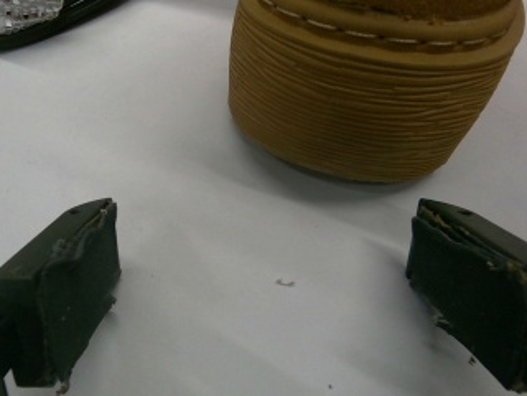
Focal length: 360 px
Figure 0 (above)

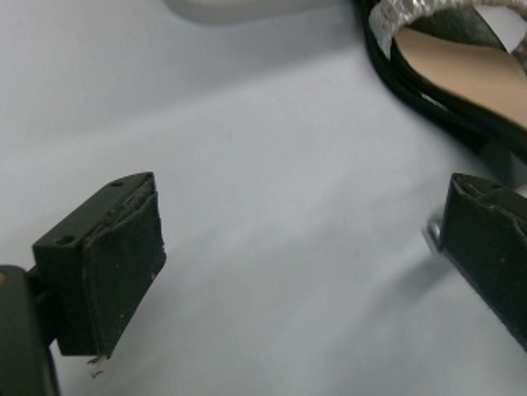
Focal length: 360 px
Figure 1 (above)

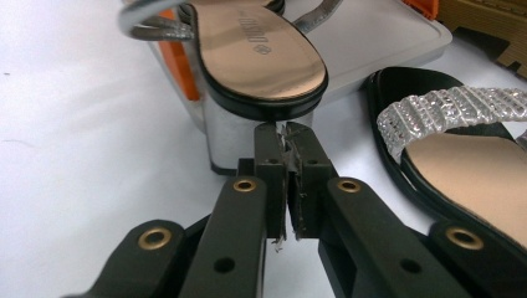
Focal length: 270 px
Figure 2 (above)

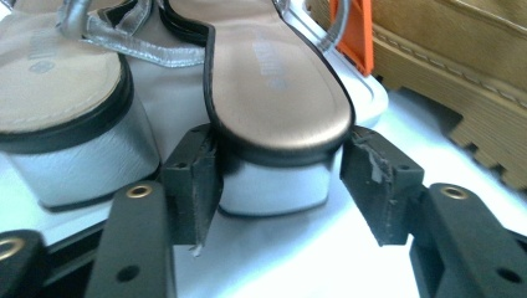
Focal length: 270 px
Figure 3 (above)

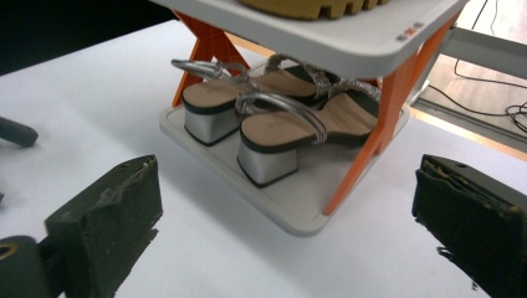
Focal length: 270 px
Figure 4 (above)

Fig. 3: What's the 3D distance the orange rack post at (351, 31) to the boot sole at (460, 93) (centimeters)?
7.8 centimeters

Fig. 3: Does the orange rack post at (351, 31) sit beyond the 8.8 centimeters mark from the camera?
yes

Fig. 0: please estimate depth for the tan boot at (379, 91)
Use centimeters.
9.2 centimeters

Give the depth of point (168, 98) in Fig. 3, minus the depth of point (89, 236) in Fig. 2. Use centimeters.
3.7 centimeters

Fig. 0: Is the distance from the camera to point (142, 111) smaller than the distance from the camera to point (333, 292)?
no

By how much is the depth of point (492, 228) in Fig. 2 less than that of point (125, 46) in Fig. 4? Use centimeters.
36.3 centimeters

